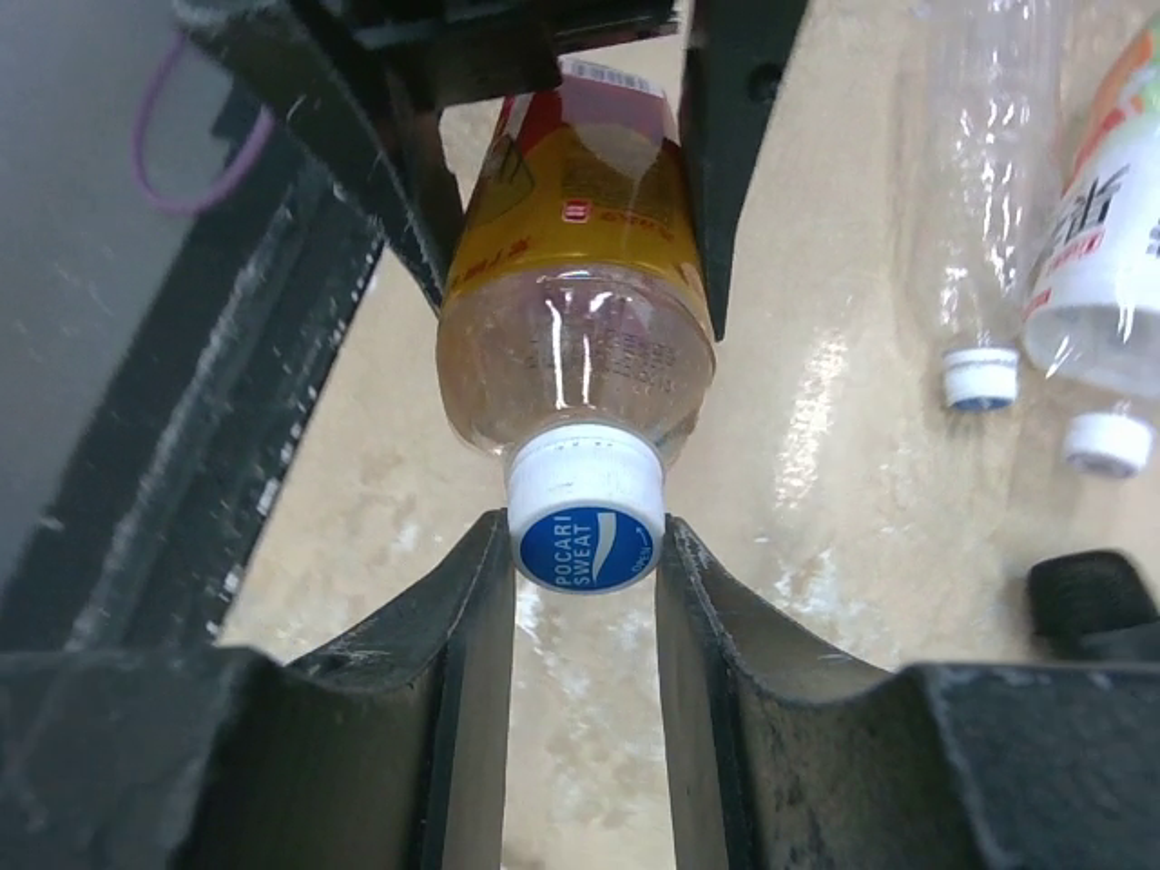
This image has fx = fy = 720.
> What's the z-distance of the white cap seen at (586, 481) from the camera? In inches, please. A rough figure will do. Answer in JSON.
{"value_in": 5}
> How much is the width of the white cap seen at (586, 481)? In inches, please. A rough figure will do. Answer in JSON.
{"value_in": 1}
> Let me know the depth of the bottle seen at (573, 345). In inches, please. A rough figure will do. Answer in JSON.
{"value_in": 6}
